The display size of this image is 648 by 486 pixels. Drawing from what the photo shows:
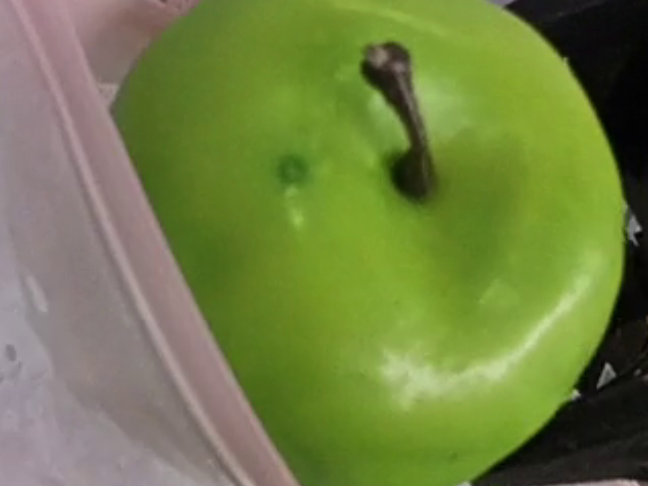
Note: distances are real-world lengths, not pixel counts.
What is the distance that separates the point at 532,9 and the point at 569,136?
5.2 centimetres

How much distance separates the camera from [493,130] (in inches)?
3.12

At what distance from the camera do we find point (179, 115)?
0.076 m

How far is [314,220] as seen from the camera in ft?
0.236

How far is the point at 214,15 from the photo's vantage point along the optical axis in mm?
81

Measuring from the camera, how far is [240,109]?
74 mm

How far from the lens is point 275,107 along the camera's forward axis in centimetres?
7.4

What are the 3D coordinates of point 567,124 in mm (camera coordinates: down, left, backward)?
(-15, -30, -82)

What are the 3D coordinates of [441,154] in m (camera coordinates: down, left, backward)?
(-0.010, -0.013, -0.078)

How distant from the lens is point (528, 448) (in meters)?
0.089

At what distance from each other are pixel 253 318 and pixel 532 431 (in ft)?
0.122

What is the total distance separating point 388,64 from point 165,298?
0.110ft

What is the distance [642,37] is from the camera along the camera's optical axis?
5.14 inches

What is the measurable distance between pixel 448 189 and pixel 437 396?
23mm

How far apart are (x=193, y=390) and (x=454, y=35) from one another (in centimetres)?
5.2

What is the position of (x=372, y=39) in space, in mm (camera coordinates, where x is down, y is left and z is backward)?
(-24, -5, -79)

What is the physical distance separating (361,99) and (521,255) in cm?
2.5

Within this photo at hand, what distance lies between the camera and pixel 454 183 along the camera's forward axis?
0.256 feet
